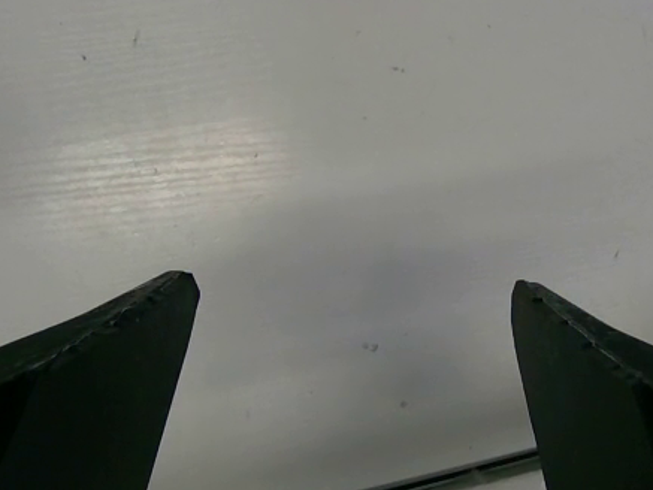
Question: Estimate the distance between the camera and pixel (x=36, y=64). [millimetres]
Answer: Maybe 310 mm.

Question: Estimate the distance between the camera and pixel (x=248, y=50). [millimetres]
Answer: Maybe 321 mm.

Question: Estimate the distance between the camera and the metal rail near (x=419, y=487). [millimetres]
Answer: Maybe 354 mm.

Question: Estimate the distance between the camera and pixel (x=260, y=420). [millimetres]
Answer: Maybe 338 mm.

